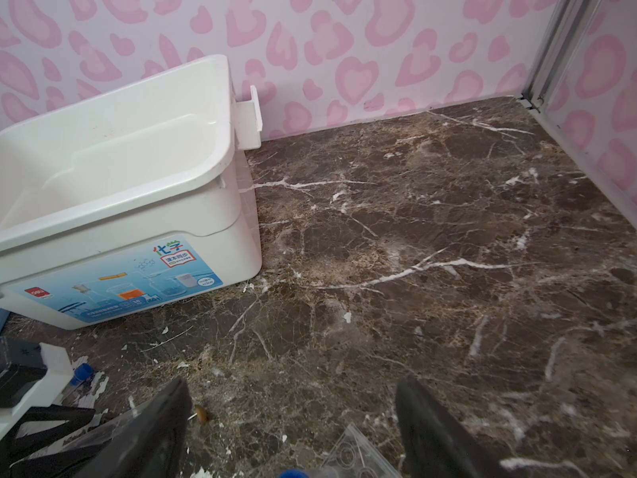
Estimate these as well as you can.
Operator: If a crop mistakenly cut the white storage box located at <94, 218> out of the photo, which half was removed, left or right?
Robot: Left
Operator: To put the white storage box located at <94, 218> dead centre, is aiming the camera a bit more to the left the correct fix?
Robot: Yes
